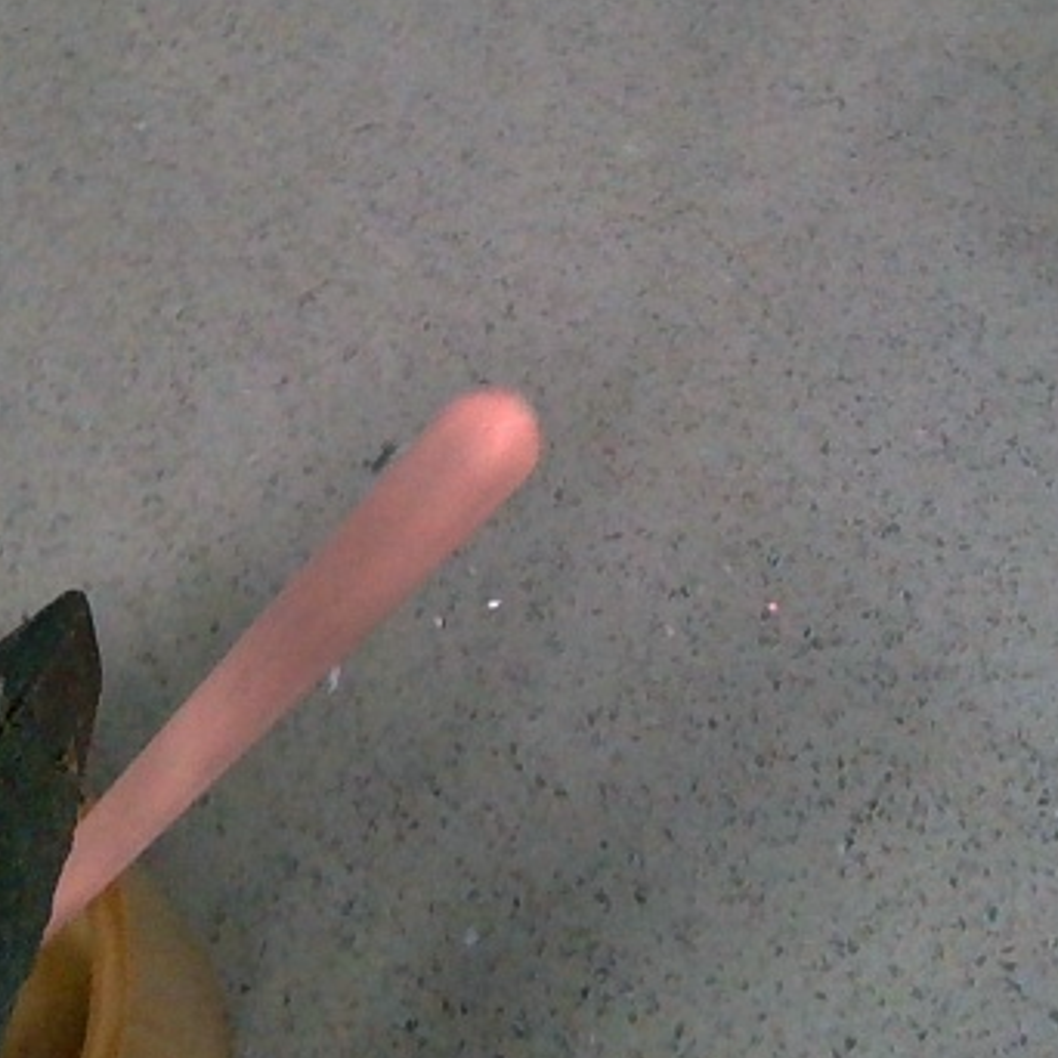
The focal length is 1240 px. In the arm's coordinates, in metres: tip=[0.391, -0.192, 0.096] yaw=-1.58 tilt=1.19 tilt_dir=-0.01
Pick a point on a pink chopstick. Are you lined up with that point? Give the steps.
Pink chopstick: at (323, 629)
Where the gripper would land, going straight down: (488, 1041)
Error right in the picture ≈ -0.021 m
Error up in the picture ≈ 0.005 m
Picture right, in the arm's axes = (cos(yaw), sin(yaw)) = (cos(-1.58), sin(-1.58)) = (-0.009, -1.000)
Picture up, in the arm's axes = (-sin(yaw), cos(yaw)) = (1.000, -0.009)
Move = error right × picture right + error up × picture up = -0.021 × (-0.009, -1.000) + 0.005 × (1.000, -0.009) = (0.005, 0.021) m
Target = tip + move = (0.391, -0.192) + (0.005, 0.021) = (0.396, -0.171) m
Distance to move = √(0.005² + 0.021²) = 0.022 m
Lined up (within 0.02 m)? 0.022 ≥ 0.02, so no
